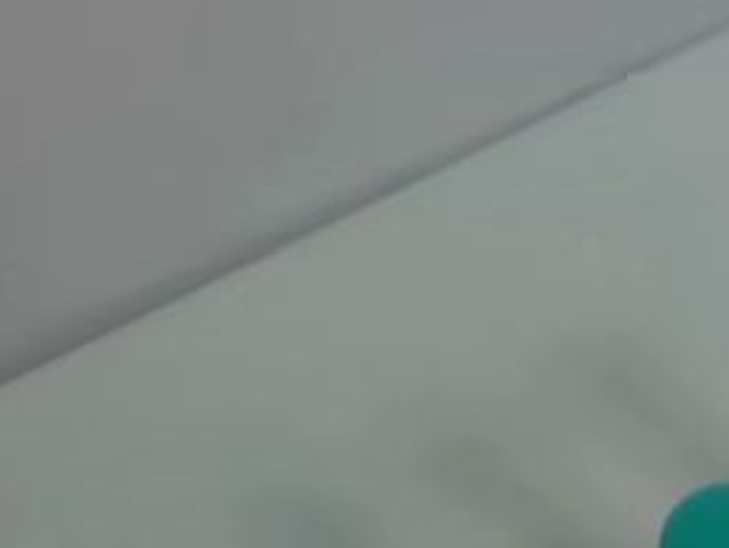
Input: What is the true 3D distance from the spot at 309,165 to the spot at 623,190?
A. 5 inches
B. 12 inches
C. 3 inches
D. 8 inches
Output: C. 3 inches
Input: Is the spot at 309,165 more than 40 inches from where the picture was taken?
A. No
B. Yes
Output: A. No
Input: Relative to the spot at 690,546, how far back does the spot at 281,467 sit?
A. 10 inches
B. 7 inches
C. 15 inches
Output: B. 7 inches
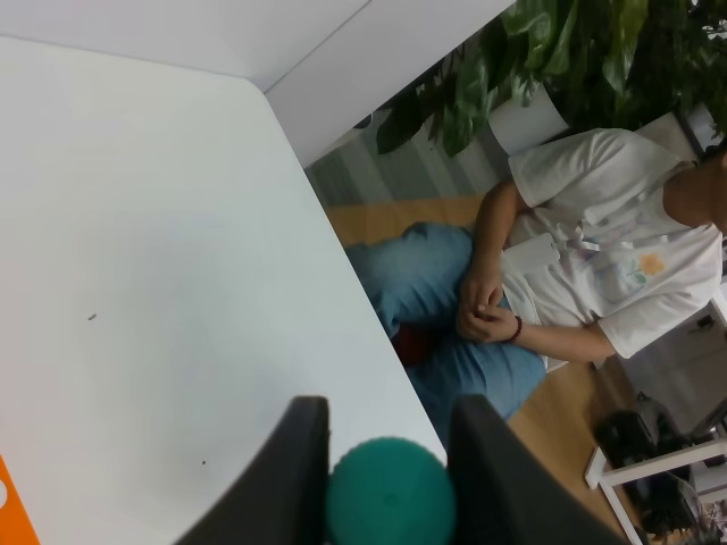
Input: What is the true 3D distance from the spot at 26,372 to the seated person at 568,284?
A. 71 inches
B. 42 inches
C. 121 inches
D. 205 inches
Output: B. 42 inches
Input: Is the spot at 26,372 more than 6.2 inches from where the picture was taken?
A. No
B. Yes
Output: B. Yes
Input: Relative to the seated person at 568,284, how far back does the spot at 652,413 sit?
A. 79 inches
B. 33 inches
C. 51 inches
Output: A. 79 inches
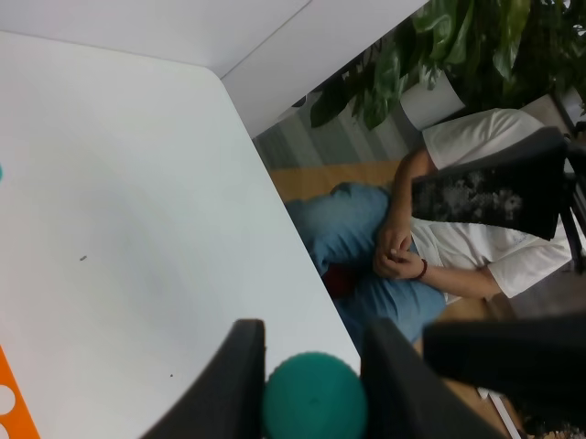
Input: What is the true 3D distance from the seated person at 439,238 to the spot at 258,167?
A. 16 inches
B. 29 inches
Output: B. 29 inches
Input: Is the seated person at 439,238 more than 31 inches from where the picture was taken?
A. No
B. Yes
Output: B. Yes
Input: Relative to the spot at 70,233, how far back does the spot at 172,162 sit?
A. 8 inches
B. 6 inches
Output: B. 6 inches
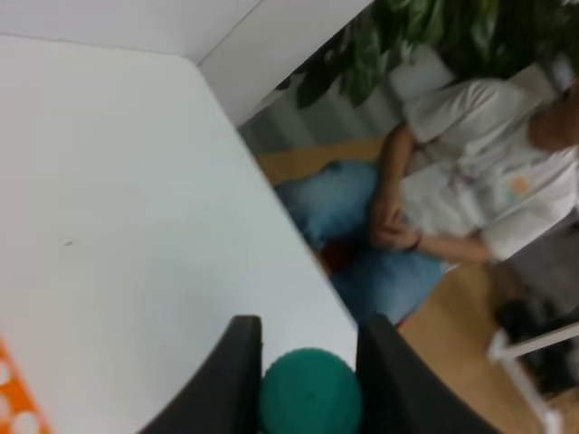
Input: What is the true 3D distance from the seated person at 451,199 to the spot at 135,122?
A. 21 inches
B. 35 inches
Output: B. 35 inches
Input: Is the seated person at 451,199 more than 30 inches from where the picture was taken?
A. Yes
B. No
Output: A. Yes
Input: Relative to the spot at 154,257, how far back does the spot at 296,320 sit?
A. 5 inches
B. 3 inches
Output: A. 5 inches
